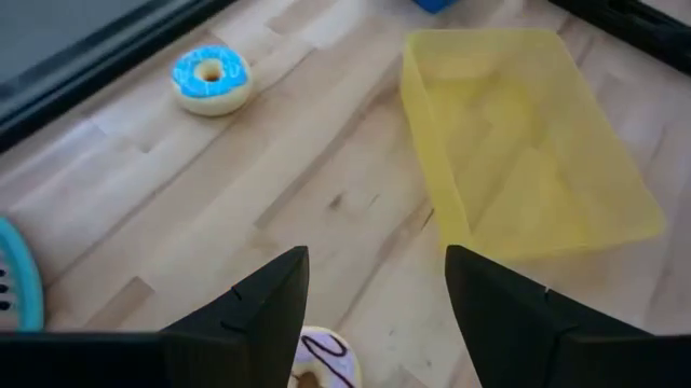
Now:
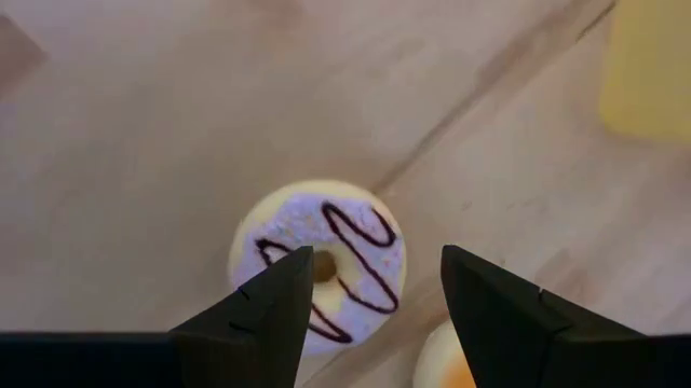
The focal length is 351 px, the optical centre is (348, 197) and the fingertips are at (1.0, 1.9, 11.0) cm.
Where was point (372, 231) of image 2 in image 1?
[332, 348]
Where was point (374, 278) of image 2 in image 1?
[338, 377]
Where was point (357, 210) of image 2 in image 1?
[322, 337]
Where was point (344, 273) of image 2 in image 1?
[322, 381]
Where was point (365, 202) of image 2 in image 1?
[327, 333]
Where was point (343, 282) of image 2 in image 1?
[321, 385]
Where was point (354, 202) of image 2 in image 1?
[320, 333]
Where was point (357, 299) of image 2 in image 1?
out of view
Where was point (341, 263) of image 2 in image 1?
[319, 376]
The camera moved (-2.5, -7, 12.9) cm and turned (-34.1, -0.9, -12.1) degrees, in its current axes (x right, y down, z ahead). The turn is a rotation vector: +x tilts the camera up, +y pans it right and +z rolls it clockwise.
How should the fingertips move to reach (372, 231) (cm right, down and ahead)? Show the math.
Match in image 1: (332, 348)
Lens distortion: small
Corrected for the turn = (332, 348) rotated by (34.1, 0.9, 12.1) degrees = (331, 126)
Shift in y = 126 - 231 = -105 px
Pixels from centre = 126 - 197 = -71 px
Depth = (focal length × move down - pixels from centre × move ahead) / shift = (351 × (-7) - (-71) × 12.9) / (-105) = (-2457 - (-915.9)) / (-105) = -1541.1 / (-105) = 14.7 cm
Right of the camera = (x - centre x) × depth / focal length = (372 - 348) × 14.7 / 351 = 1.0 cm
Down from the camera = (y - centre y) × depth / focal length = (231 - 197) × 14.7 / 351 = 1.4 cm
From the fingertips = (right, down, depth) - fingertips = (1.0, 1.4, 14.7) - (1.0, 1.9, 11.0) = (0.0, -0.5, 3.7) cm
Between the fingers? no
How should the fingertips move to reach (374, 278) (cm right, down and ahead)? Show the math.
Match in image 1: (338, 377)
Lens distortion: small
Corrected for the turn = (338, 377) rotated by (34.1, 0.9, 12.1) degrees = (332, 151)
Shift in y = 151 - 278 = -127 px
Pixels from centre = 151 - 197 = -46 px
Depth = (focal length × move down - pixels from centre × move ahead) / shift = (351 × (-7) - (-46) × 12.9) / (-127) = (-2457 - (-593.4)) / (-127) = -1863.6 / (-127) = 14.7 cm
Right of the camera = (x - centre x) × depth / focal length = (374 - 348) × 14.7 / 351 = 1.1 cm
Down from the camera = (y - centre y) × depth / focal length = (278 - 197) × 14.7 / 351 = 3.4 cm
From the fingertips = (right, down, depth) - fingertips = (1.1, 3.4, 14.7) - (1.0, 1.9, 11.0) = (0.1, 1.5, 3.7) cm
Between the fingers? no
